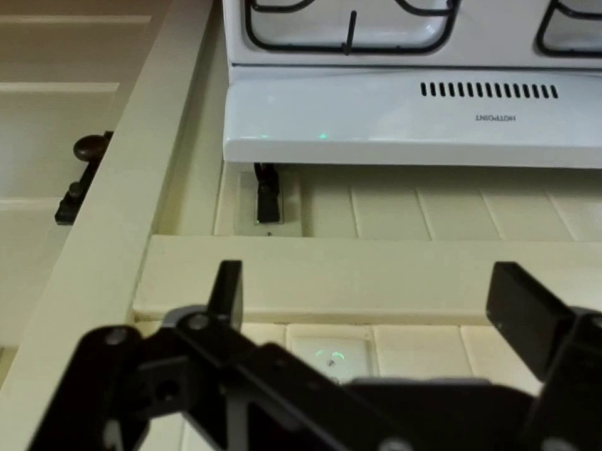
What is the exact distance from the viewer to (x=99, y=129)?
83.8cm

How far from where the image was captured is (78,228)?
484mm

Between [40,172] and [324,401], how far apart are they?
806 mm

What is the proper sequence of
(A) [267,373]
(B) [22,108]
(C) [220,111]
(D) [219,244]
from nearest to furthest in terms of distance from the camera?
(A) [267,373] < (D) [219,244] < (C) [220,111] < (B) [22,108]

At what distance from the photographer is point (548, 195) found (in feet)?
1.897

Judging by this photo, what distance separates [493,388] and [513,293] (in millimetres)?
56

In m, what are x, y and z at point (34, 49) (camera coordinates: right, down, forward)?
(-0.629, -0.416, 1.056)

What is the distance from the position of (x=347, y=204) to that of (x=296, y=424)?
0.486 meters

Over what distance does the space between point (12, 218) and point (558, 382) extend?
754mm

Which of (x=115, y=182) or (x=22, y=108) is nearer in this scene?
(x=115, y=182)

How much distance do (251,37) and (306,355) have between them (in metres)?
0.353

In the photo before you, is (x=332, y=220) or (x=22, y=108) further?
(x=22, y=108)

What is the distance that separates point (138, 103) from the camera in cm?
65.5

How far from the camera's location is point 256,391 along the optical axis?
86mm

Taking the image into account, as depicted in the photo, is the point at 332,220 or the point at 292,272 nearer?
the point at 292,272

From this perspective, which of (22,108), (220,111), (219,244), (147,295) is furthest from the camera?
(22,108)

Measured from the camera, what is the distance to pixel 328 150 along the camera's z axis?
510 millimetres

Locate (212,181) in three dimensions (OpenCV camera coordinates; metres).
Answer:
(-0.112, -0.055, 0.576)

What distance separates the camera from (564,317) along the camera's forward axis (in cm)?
12.8

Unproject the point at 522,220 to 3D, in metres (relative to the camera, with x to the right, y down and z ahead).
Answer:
(0.255, -0.006, 0.547)

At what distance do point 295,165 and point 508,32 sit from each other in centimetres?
28.5

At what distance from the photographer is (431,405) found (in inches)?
3.58

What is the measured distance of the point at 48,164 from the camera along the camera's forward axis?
763 millimetres
